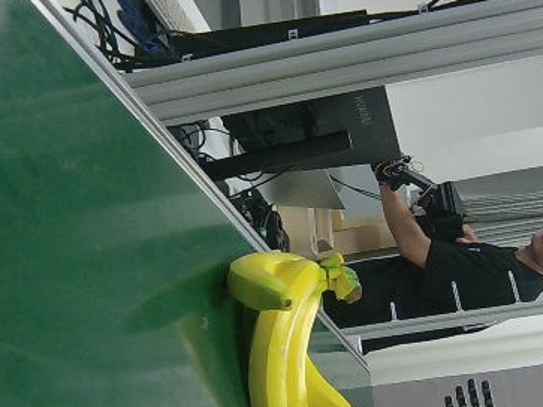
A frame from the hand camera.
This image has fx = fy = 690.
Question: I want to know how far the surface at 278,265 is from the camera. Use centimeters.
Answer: It's roughly 70 cm from the lens.

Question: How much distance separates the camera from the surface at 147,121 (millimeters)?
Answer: Looks like 540 mm.

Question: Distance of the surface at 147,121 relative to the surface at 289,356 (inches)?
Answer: approx 11 in

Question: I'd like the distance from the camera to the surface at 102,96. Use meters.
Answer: About 0.47 m.

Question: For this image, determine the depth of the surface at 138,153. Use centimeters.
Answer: It's roughly 51 cm from the lens.

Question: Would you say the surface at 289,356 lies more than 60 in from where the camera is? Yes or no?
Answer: no

